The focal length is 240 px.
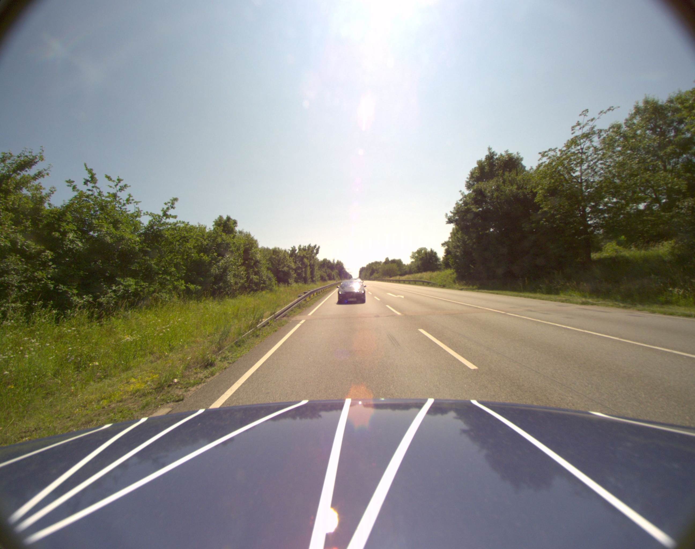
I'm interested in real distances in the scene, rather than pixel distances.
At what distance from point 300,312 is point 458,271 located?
81.8 feet

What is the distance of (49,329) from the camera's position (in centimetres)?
524

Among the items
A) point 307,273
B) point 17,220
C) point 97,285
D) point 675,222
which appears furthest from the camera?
point 307,273

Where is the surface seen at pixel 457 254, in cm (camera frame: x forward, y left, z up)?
(3115, -1381, 292)

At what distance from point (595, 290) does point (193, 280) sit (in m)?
19.6

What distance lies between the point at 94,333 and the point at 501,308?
1332cm

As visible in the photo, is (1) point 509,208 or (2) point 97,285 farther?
(1) point 509,208

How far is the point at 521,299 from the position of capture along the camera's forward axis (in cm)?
1354

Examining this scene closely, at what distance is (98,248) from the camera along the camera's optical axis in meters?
6.88

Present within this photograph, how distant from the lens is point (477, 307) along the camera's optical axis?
1102 centimetres

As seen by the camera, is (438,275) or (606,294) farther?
(438,275)

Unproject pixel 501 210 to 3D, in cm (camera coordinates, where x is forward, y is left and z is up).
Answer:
(2025, -1262, 555)

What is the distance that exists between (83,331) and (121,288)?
1847 millimetres

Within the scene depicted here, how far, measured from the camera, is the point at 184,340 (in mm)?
7133

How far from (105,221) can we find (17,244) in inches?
136

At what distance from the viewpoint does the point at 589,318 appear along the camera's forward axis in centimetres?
809

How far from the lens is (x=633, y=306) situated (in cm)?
979

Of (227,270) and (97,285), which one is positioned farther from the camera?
(227,270)

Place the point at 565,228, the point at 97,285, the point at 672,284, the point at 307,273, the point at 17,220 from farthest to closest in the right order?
the point at 307,273 → the point at 565,228 → the point at 672,284 → the point at 97,285 → the point at 17,220

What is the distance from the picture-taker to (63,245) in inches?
250

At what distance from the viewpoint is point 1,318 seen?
15.5 feet

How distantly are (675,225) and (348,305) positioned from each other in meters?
15.7

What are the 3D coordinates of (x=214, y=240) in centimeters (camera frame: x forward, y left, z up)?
(1297, 716, 197)
